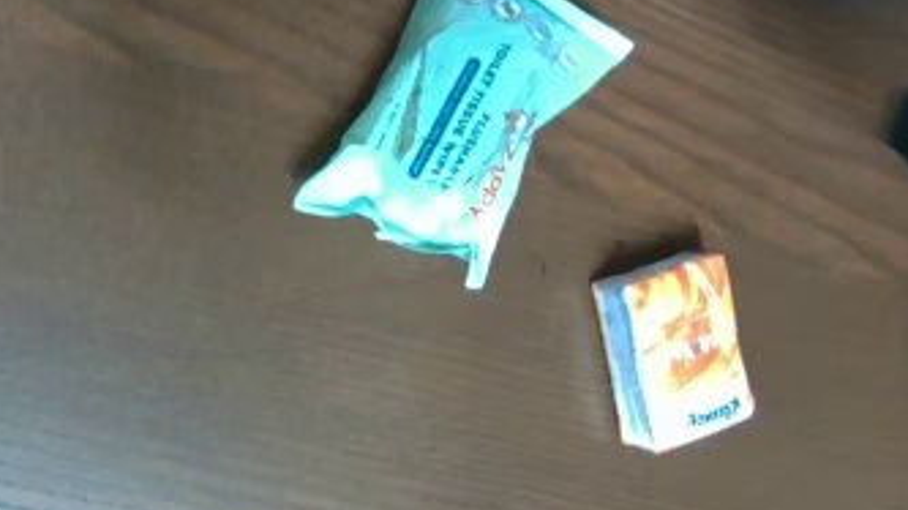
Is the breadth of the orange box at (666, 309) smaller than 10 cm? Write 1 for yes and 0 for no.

1

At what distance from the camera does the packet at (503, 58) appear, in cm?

32.4

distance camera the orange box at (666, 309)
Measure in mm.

362

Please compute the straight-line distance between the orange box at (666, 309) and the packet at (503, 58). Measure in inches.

4.9

